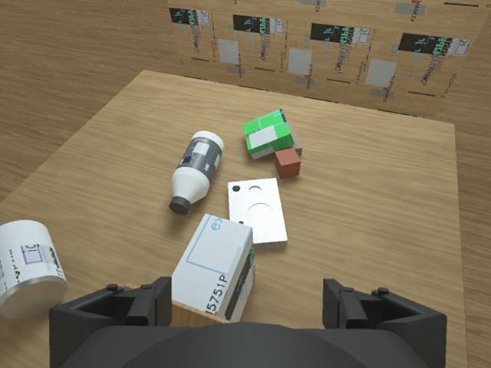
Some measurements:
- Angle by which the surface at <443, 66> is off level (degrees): 90
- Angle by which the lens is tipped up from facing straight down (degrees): 40
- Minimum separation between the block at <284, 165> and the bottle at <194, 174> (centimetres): 9
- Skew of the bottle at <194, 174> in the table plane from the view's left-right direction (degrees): 76
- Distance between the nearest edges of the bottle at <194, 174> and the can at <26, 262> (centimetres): 16
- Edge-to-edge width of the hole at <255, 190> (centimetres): 2
